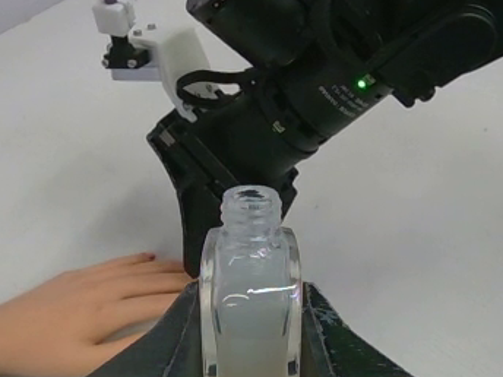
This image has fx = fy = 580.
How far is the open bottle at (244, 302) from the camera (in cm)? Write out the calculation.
Physical span ~ 2.3 cm
Endpoints: (201, 302), (301, 302)
Apparent span = 301 - 201 = 100 px
Distance = focal length * physical span / apparent span = 580 * 2.3 / 100 = 13.3 cm
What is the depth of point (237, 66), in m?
0.65
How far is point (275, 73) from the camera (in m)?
0.32
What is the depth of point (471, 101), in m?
0.62
